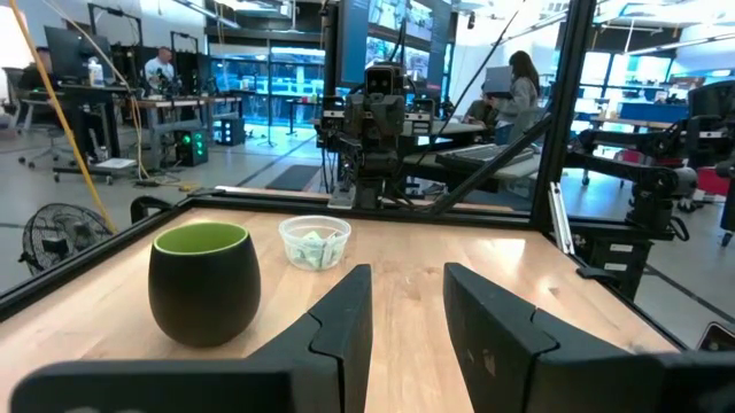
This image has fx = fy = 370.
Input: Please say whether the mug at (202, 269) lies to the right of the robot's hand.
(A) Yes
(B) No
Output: (B) No
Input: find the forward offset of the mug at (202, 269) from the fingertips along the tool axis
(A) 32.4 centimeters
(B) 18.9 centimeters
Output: (B) 18.9 centimeters
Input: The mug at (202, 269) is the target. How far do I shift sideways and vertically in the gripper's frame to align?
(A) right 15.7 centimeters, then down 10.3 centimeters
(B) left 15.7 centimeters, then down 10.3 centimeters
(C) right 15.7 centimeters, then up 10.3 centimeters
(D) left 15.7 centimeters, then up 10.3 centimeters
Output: (B) left 15.7 centimeters, then down 10.3 centimeters
